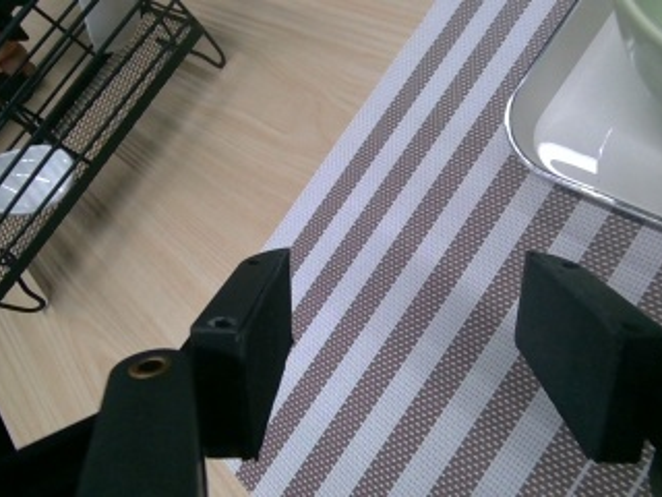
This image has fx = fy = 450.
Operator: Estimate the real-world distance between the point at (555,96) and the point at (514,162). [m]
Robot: 0.032 m
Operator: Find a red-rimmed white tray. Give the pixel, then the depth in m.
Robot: I can't see the red-rimmed white tray here.
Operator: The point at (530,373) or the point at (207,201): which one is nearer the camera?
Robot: the point at (530,373)
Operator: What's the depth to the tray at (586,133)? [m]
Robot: 0.168 m
